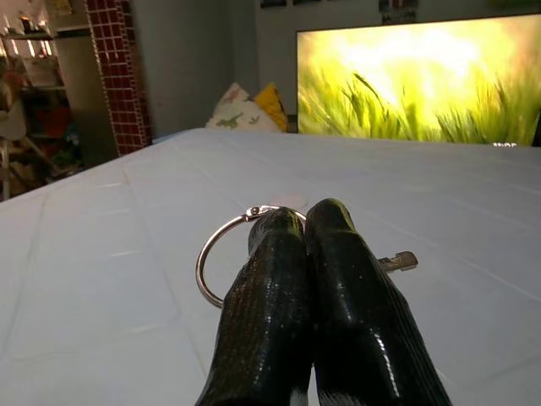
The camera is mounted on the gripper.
**Question:** depth check: point (44, 352) vs point (372, 262), which is farther
**Answer:** Point (44, 352).

**Question:** I'm trying to tell which is farther from the camera, point (120, 390) or point (328, 266).
**Answer:** Point (120, 390).

**Question:** I need to know which is nearer the camera, point (65, 290) or point (322, 223).
**Answer:** Point (322, 223).

**Question:** Depth estimate for point (113, 226), please.
**Answer:** About 36.8 cm.

**Question:** How far from point (65, 290) is point (322, 223)?
**Answer:** About 26.0 cm.

